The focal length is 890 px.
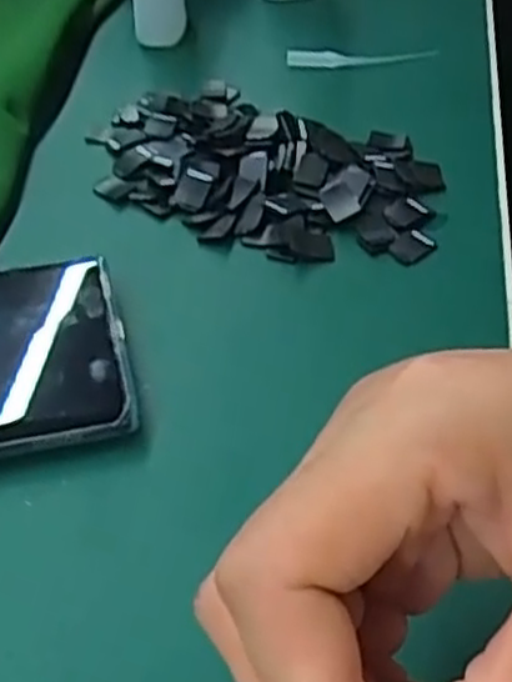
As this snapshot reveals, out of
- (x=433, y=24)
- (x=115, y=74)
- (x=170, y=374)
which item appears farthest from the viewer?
(x=433, y=24)

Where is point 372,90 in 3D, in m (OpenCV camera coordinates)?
(0.052, -0.108, 0.402)

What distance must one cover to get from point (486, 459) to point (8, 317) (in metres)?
0.181

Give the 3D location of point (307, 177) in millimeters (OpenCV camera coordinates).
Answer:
(19, -58, 330)

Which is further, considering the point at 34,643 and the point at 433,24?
the point at 433,24

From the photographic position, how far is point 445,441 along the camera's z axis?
124mm

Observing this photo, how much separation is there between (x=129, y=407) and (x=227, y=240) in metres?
0.089

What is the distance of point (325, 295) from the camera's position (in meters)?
0.293

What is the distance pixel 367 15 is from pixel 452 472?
0.343m

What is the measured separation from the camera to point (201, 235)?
31.5 cm

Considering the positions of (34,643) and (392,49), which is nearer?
(34,643)

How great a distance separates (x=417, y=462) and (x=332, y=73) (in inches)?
12.08

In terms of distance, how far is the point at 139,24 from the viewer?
41.3 centimetres

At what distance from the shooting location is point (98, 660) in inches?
7.83

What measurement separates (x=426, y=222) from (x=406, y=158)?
3.7 centimetres

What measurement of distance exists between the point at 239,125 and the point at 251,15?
12.8 centimetres

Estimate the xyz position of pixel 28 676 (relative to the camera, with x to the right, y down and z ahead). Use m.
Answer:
(-0.052, 0.076, 0.197)

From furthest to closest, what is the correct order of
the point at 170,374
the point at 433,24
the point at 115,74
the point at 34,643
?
the point at 433,24 > the point at 115,74 > the point at 170,374 > the point at 34,643

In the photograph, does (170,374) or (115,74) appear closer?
(170,374)

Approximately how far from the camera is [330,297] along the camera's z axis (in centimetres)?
29.2

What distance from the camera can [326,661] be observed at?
0.119 meters

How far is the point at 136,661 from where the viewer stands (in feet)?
0.650

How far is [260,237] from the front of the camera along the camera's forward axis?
12.17 inches
